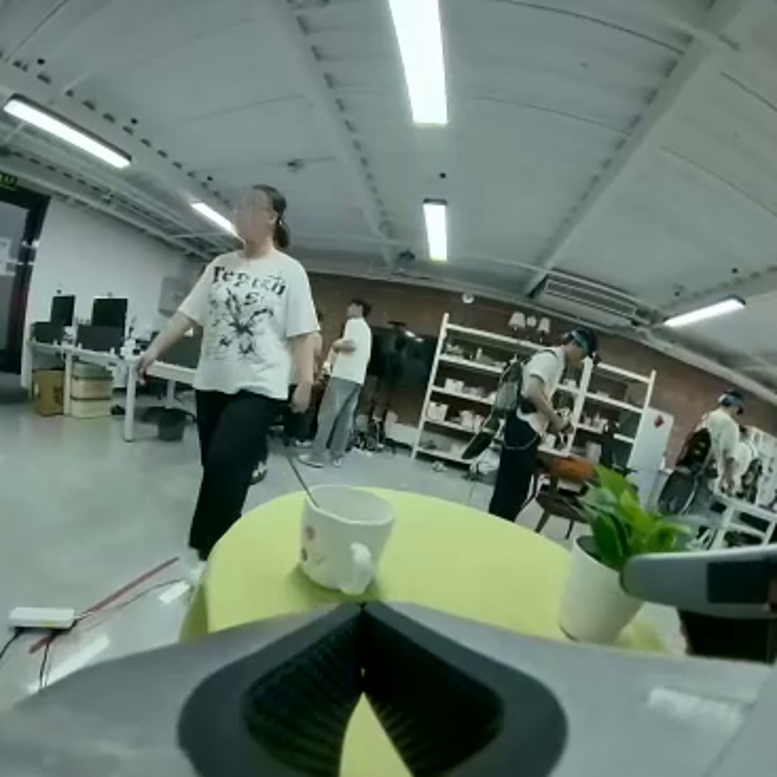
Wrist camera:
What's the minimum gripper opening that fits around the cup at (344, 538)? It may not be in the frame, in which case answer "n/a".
Approximately 0.088 metres

